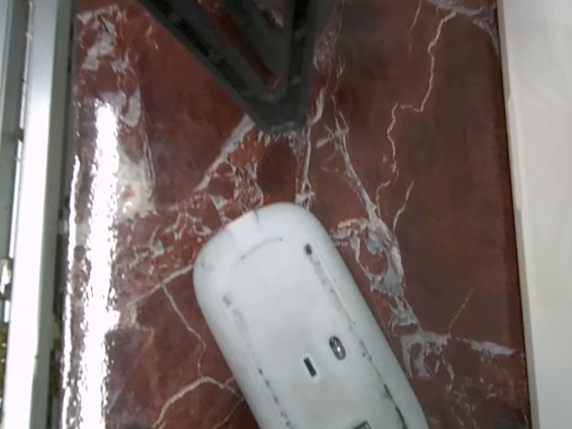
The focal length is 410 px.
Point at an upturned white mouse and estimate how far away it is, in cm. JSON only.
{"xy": [286, 310], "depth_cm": 14.5}
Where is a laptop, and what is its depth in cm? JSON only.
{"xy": [570, 171], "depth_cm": 20.0}
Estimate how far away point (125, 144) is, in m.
0.172
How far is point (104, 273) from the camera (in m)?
0.161
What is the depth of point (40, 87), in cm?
16.9
